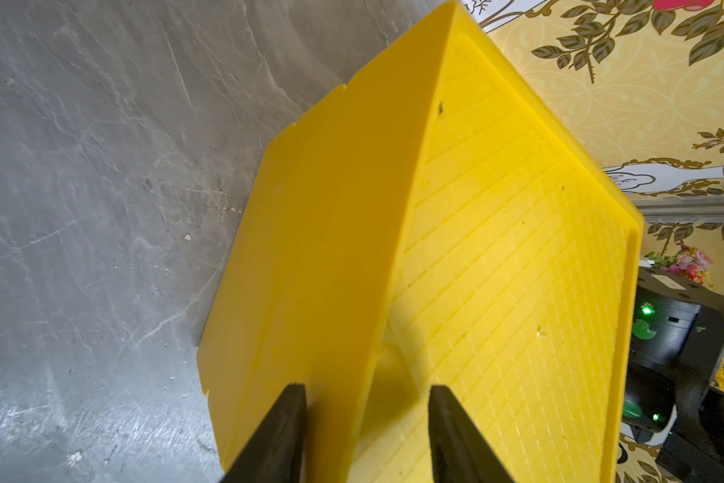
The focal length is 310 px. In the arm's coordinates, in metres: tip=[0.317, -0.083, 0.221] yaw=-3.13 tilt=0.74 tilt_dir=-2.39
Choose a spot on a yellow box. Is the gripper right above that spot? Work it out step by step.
Yellow box: at (435, 255)
Where the gripper would land: (362, 403)
Offset right in the picture ≈ 0.025 m
Offset up in the picture ≈ 0.042 m
Picture right, in the arm's axes = (cos(yaw), sin(yaw)) = (cos(-3.13), sin(-3.13)) = (-1.000, -0.012)
Picture up, in the arm's axes = (-sin(yaw), cos(yaw)) = (0.012, -1.000)
Move = offset right × picture right + offset up × picture up = 0.025 × (-1.000, -0.012) + 0.042 × (0.012, -1.000) = (-0.024, -0.042) m
Target = tip + move = (0.317, -0.083) + (-0.024, -0.042) = (0.293, -0.125) m
Length of the move = √((-0.024)² + (-0.042)²) = 0.048 m
Lined up (within 0.02 m)? 0.048 ≥ 0.02, so no
